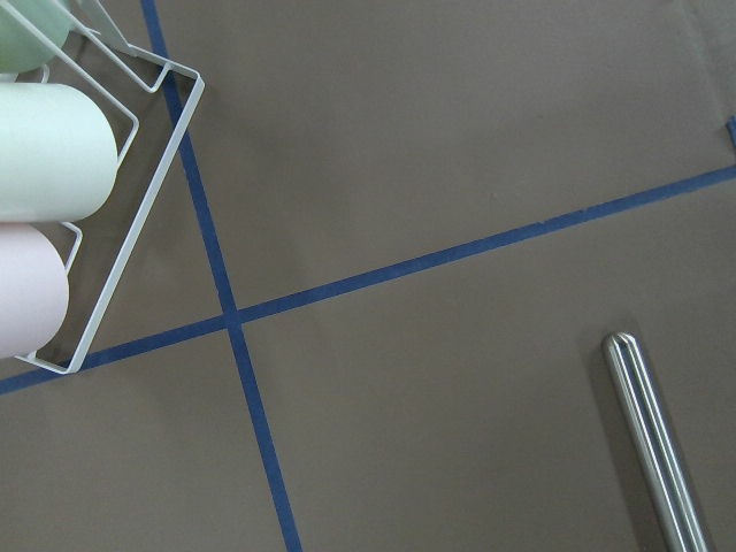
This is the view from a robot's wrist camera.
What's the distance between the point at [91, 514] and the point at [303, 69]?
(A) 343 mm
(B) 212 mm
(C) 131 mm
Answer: A
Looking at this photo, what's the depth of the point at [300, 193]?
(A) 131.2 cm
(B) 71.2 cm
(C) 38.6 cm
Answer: C
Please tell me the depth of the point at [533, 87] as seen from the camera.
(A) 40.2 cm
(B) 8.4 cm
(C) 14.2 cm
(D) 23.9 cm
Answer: A
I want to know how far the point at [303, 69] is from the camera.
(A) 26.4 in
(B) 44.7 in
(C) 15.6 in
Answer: C
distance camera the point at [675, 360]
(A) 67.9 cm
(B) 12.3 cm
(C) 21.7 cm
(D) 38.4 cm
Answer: D
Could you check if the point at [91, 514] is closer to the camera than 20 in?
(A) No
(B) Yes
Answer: B
